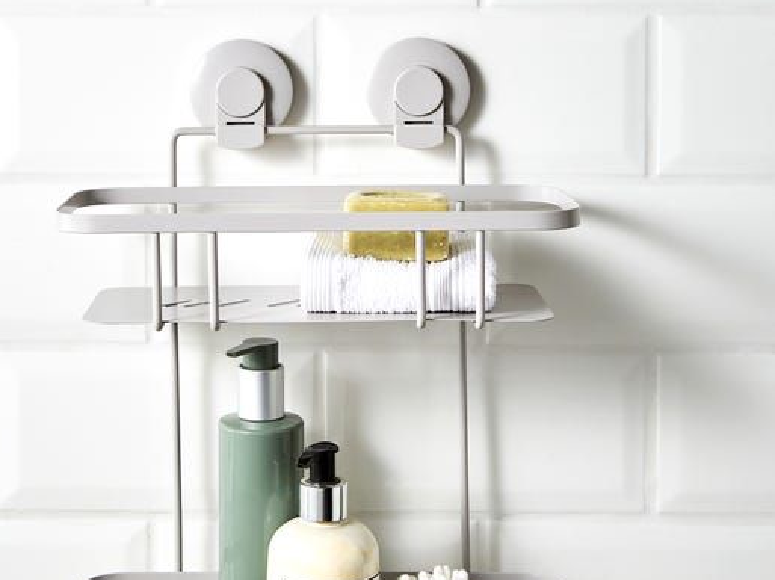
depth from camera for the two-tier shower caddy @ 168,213 That's 127.1 cm.
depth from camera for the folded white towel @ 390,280 That's 121.5 cm.
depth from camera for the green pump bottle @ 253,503 That's 127.9 cm.
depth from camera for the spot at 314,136 That's 132.1 cm.
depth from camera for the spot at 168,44 That's 131.1 cm.
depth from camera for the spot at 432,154 That's 131.9 cm.
